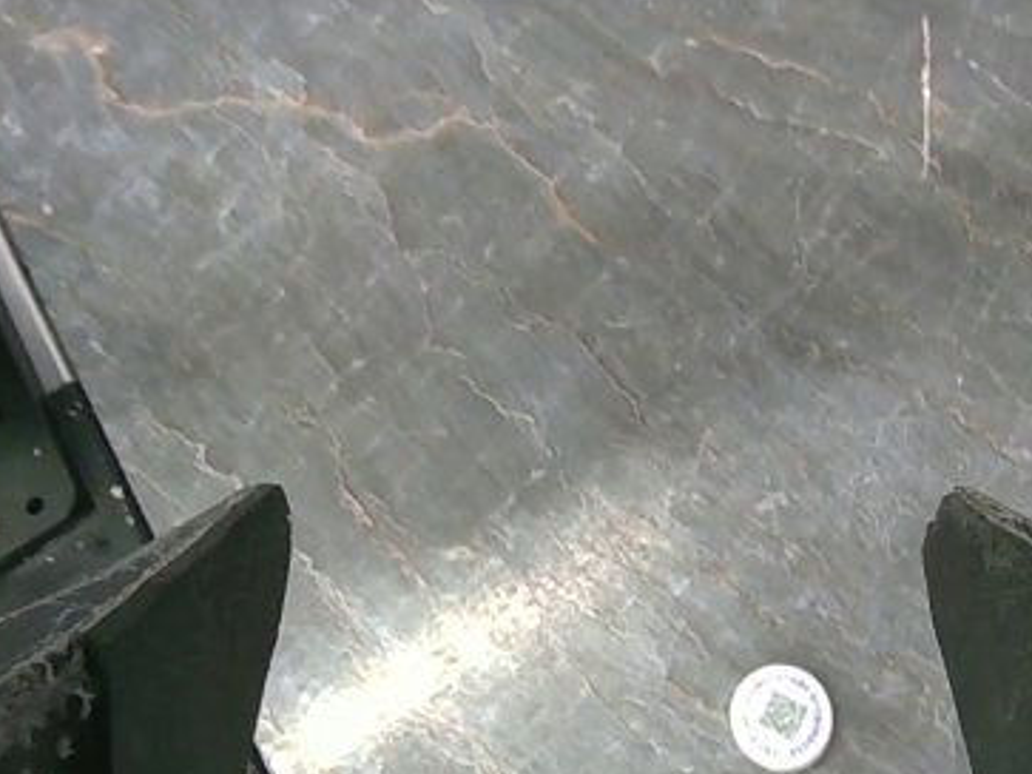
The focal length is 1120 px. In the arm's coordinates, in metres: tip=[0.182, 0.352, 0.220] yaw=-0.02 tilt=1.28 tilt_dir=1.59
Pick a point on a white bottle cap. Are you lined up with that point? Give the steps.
White bottle cap: pixel (780, 712)
Where the gripper would land if it went straight down: (697, 696)
Gap right in the picture: about 0.024 m
Gap up in the picture: about -0.007 m
Picture right, in the arm's axes = (cos(yaw), sin(yaw)) = (cos(-0.02), sin(-0.02)) = (1.000, -0.020)
Picture up, in the arm's axes = (-sin(yaw), cos(yaw)) = (0.020, 1.000)
Move = gap right * picture right + gap up * picture up = 0.024 * (1.000, -0.020) + (-0.007) * (0.020, 1.000) = (0.024, -0.007) m
New position = tip + move = (0.182, 0.352) + (0.024, -0.007) = (0.206, 0.345) m
Distance to move = sqrt(0.024^2 + (-0.007)^2) = 0.025 m
Lined up (within 0.02 m)? 0.025 >= 0.02, so no
